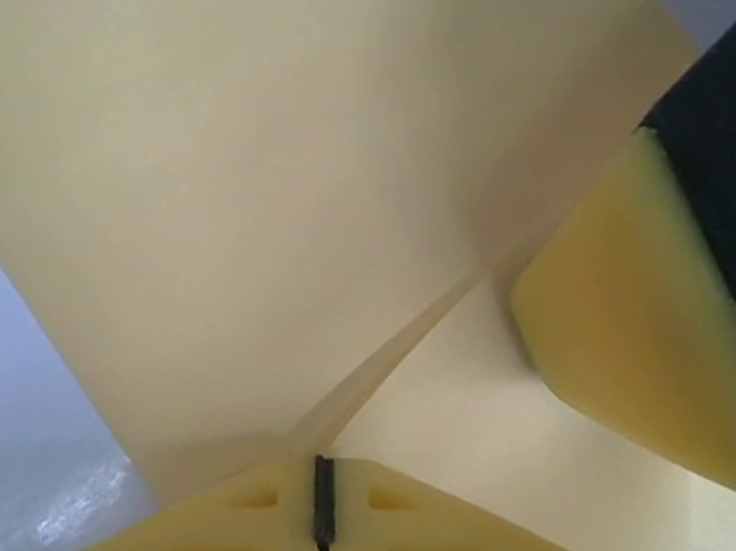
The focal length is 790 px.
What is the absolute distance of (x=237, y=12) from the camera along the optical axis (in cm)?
10.3

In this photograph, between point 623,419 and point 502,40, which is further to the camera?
point 502,40

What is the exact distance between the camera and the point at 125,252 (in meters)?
0.097

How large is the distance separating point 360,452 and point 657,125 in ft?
0.178

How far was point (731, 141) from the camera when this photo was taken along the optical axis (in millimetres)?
63

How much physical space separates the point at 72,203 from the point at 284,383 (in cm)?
3.5

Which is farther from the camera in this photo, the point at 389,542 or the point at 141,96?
the point at 141,96

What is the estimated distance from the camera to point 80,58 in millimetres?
99

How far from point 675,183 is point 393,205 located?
4.3cm

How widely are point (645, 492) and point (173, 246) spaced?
6.8 cm

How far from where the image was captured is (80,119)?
0.098m

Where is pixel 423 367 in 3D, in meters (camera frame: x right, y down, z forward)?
(0.007, 0.012, 0.102)

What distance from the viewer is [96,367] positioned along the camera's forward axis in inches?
3.77

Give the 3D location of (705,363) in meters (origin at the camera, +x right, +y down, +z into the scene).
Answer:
(0.029, 0.007, 0.069)

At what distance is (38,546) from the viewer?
3.65 inches

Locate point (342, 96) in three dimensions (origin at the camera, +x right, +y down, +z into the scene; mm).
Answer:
(-4, -24, 104)

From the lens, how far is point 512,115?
0.353 feet

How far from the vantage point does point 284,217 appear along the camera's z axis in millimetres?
101

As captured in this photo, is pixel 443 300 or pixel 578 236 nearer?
pixel 578 236

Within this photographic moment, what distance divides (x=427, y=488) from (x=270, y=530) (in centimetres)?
1.8

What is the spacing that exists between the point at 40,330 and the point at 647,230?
0.070 meters
